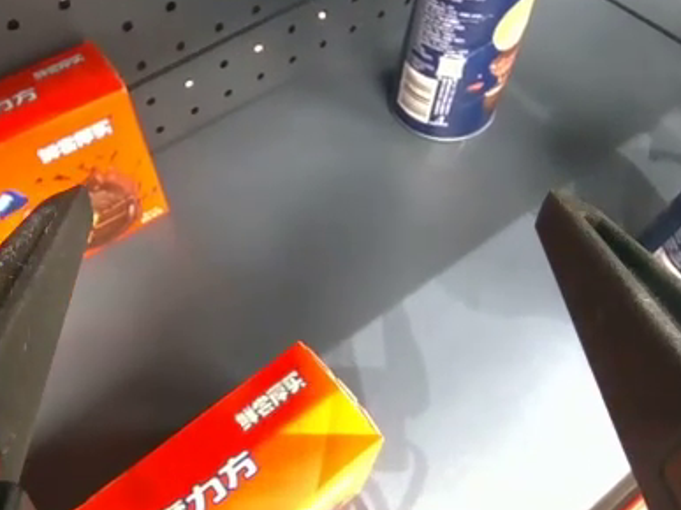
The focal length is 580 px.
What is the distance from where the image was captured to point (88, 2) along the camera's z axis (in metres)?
0.251

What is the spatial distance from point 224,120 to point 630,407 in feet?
1.016

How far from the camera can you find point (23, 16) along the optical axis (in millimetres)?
235

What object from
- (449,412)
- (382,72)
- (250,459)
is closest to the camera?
(250,459)

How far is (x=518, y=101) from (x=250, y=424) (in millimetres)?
298

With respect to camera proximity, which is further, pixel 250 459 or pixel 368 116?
pixel 368 116

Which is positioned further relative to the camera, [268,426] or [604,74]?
[604,74]

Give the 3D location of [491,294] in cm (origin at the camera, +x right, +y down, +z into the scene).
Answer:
(7.8, 2.0, 31.1)

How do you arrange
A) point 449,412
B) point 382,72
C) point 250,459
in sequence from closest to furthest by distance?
point 250,459 → point 449,412 → point 382,72

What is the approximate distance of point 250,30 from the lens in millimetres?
328

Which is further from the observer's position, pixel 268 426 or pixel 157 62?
pixel 157 62

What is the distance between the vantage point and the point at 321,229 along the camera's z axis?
0.324 m

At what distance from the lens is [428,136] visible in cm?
35.7

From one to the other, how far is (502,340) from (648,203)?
0.428 ft

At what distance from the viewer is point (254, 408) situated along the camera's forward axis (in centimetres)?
17.1

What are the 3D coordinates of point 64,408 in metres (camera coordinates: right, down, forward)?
(-0.133, 0.074, 0.265)

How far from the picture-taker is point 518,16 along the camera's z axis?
292 mm

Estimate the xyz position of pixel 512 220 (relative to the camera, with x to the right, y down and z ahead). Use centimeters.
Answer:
(9.5, -1.9, 33.6)

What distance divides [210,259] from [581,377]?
0.194m

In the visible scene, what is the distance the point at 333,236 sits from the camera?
32.2cm

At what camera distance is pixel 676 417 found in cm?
8.8

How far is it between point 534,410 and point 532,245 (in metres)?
0.092
